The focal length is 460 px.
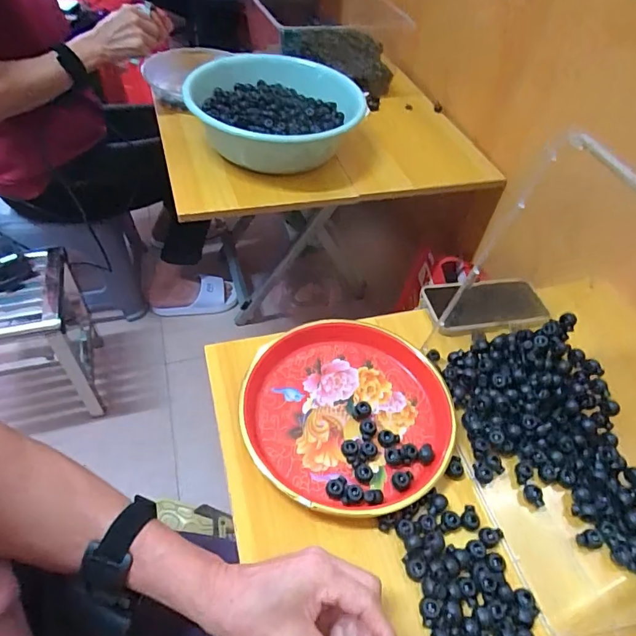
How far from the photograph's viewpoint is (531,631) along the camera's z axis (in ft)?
1.227

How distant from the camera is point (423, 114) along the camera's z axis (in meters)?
0.921

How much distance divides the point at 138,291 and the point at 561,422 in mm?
926

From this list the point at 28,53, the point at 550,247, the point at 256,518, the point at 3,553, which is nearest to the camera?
the point at 3,553

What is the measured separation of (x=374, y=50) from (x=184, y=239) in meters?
0.648

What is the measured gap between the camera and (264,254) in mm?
1300

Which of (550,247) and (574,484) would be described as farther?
(550,247)

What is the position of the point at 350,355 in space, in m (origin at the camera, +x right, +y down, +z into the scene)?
(0.039, 0.044, 0.545)

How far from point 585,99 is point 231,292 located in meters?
0.858

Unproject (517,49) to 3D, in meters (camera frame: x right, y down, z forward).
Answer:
(0.352, -0.474, 0.808)

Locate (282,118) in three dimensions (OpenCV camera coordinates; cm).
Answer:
(-5.7, -31.7, 72.6)

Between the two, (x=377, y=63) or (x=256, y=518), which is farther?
(x=377, y=63)

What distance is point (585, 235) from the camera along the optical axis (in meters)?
0.673

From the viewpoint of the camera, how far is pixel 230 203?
682 mm

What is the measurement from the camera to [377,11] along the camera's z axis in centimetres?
83.3

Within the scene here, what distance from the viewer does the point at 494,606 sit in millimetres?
380

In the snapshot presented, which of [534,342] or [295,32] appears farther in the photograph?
[295,32]

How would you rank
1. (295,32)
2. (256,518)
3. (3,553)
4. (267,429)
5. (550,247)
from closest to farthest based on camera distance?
(3,553), (256,518), (267,429), (550,247), (295,32)

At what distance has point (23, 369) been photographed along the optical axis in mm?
899

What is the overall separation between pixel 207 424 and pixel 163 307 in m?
0.313

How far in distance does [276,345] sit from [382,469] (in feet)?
0.573

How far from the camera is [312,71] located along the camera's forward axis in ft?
2.582

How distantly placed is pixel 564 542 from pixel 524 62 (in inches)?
30.81
